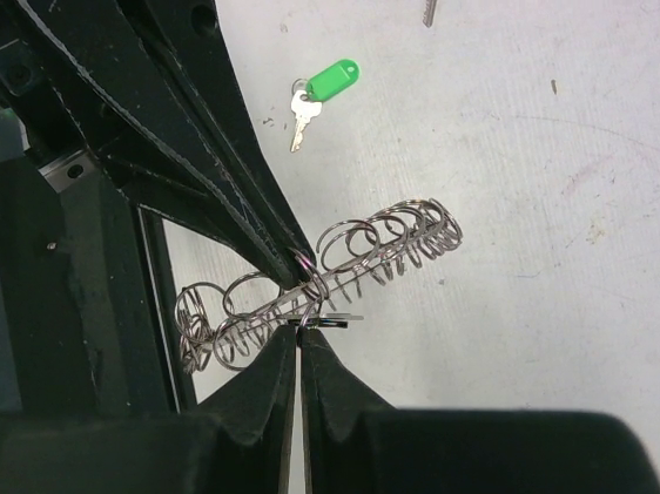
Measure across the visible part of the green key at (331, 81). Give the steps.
Physical span ≈ 4.9 cm
Edges: (308, 96), (356, 65)
Span in the image = √((356 - 308)² + (96 - 65)²) = 57 px
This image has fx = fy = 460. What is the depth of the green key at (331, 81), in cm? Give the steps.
Depth = focal length · physical span / span in the image = 460 · 4.9 / 57 = 39.5 cm
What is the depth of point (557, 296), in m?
0.372
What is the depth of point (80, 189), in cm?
41.1
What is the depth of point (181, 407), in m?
0.400
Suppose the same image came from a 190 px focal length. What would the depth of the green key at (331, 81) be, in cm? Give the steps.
Depth = focal length · physical span / span in the image = 190 · 4.9 / 57 = 16.3 cm
